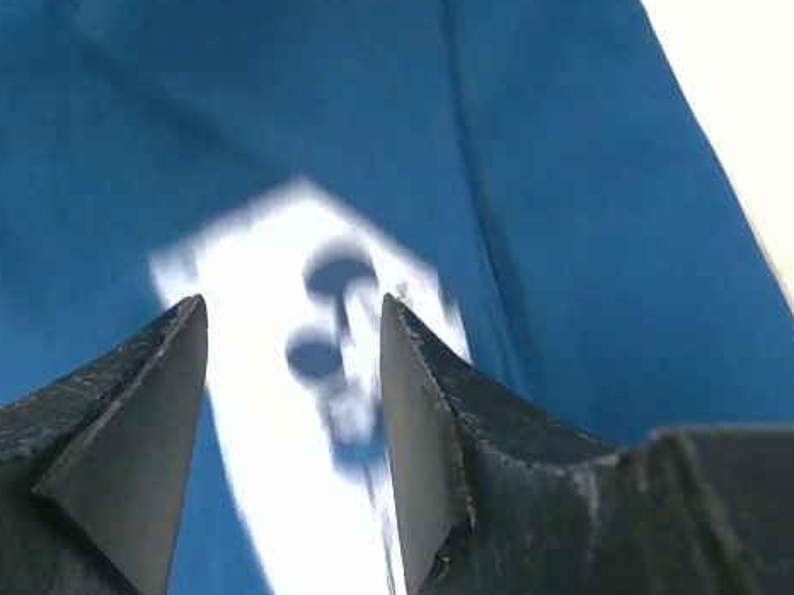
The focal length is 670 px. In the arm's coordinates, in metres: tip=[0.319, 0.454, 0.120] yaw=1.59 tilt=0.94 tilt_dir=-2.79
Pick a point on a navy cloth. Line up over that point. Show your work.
Navy cloth: pixel (375, 12)
Spot straight below the gripper: (416, 283)
Offset right in the image ≈ -0.011 m
Offset up in the image ≈ 0.093 m
Image right, in the arm's axes = (cos(yaw), sin(yaw)) = (cos(1.59), sin(1.59)) = (-0.019, 1.000)
Image up, in the arm's axes = (-sin(yaw), cos(yaw)) = (-1.000, -0.019)
Move = offset right * image right + offset up * image up = -0.011 * (-0.019, 1.000) + 0.093 * (-1.000, -0.019) = (-0.093, -0.013) m
Goal = tip + move = (0.319, 0.454) + (-0.093, -0.013) = (0.226, 0.441) m
Distance to move = sqrt((-0.093)^2 + (-0.013)^2) = 0.094 m
Lined up before moving (within 0.02 m)? 0.094 >= 0.02, so no
